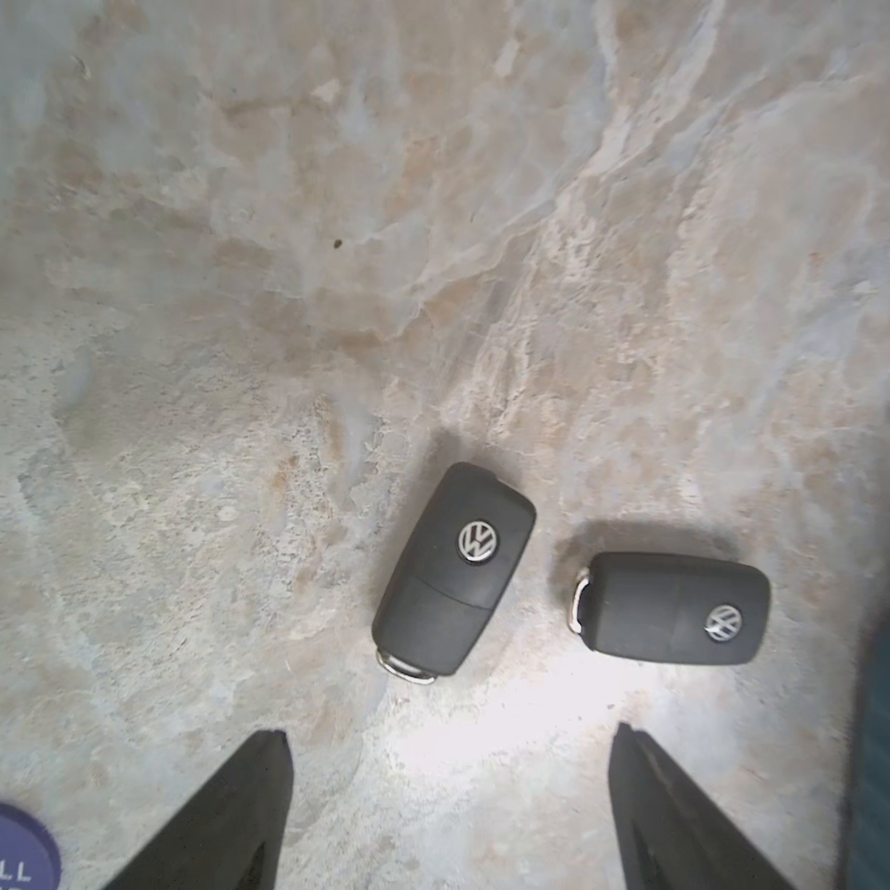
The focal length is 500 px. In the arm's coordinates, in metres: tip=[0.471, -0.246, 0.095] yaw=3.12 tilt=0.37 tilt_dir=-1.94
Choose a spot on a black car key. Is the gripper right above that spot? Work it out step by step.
Black car key: at (466, 545)
Going straight down, the gripper lands at: (430, 615)
Offset right in the picture: about 0.011 m
Offset up in the picture: about 0.020 m
Picture right, in the arm's axes = (cos(yaw), sin(yaw)) = (cos(3.12), sin(3.12)) = (-1.000, 0.022)
Picture up, in the arm's axes = (-sin(yaw), cos(yaw)) = (-0.022, -1.000)
Move = offset right * picture right + offset up * picture up = 0.011 * (-1.000, 0.022) + 0.020 * (-0.022, -1.000) = (-0.011, -0.020) m
New position = tip + move = (0.471, -0.246) + (-0.011, -0.020) = (0.460, -0.266) m
Length of the move = sqrt((-0.011)^2 + (-0.020)^2) = 0.023 m
Lined up (within 0.02 m)? 0.023 >= 0.02, so no
